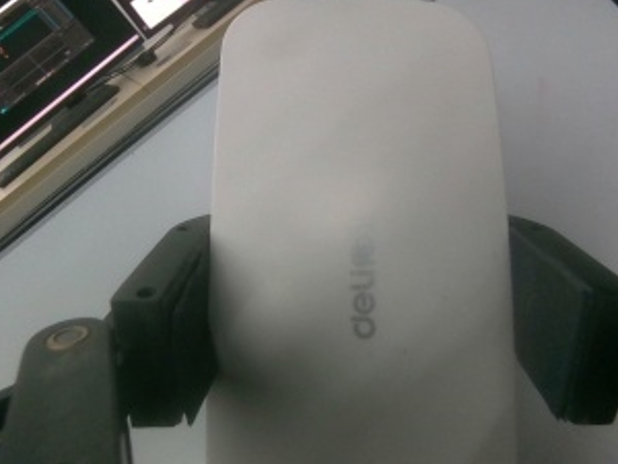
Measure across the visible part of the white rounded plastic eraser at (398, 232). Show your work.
Actual span ≈ 5.9 cm
Edges: (213, 232), (505, 232)
Span in pixels = 505 - 213 = 292 px
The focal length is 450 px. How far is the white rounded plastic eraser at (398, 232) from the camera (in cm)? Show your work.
Distance from the camera = focal length × actual span / span in pixels = 450 × 5.9 / 292 = 9.1 cm
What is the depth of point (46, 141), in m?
1.32
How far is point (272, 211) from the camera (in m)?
0.09
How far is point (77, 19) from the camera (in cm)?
135.2
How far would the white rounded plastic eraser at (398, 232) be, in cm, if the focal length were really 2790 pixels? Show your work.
Distance from the camera = focal length × actual span / span in pixels = 2790 × 5.9 / 292 = 56.4 cm
